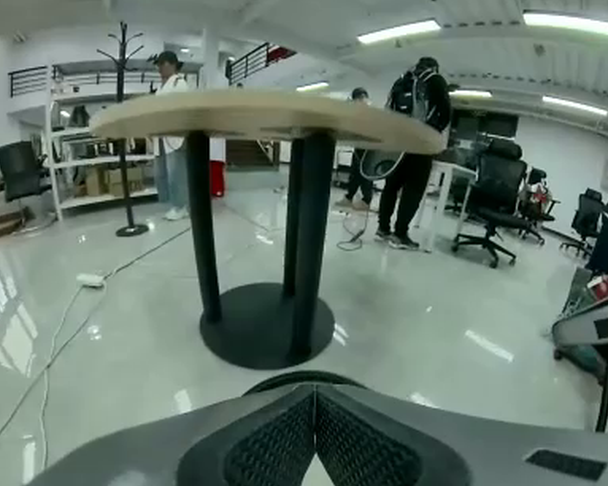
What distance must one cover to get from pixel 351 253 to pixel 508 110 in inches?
241.82

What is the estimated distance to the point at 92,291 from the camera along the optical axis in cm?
101.6

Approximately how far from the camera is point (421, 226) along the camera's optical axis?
105.41 inches

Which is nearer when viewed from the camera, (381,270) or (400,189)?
(381,270)

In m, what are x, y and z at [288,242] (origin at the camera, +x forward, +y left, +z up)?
(1.069, 0.071, 0.004)

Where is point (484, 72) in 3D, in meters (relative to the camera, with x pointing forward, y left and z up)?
(3.501, -3.441, 3.430)

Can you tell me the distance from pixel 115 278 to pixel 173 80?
1.814 meters

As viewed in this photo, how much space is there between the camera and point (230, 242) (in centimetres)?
176.0

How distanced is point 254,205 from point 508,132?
6314mm

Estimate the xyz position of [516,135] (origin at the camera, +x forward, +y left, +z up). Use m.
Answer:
(4.518, -5.164, 2.792)

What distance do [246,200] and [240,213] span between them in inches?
26.20

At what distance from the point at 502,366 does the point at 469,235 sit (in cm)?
176.2

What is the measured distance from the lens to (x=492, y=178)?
1968 mm

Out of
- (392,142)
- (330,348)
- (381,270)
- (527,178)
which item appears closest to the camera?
(392,142)

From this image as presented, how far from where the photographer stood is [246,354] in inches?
30.15

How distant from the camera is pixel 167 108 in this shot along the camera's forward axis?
0.976 feet

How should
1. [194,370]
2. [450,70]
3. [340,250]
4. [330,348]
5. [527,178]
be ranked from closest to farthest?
[194,370], [330,348], [340,250], [527,178], [450,70]

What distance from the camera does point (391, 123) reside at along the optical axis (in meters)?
0.344

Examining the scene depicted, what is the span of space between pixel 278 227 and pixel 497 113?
6.466 metres

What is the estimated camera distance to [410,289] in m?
1.274

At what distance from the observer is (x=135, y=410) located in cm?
50.8

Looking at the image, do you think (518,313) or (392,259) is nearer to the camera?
(518,313)

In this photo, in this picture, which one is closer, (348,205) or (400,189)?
(400,189)
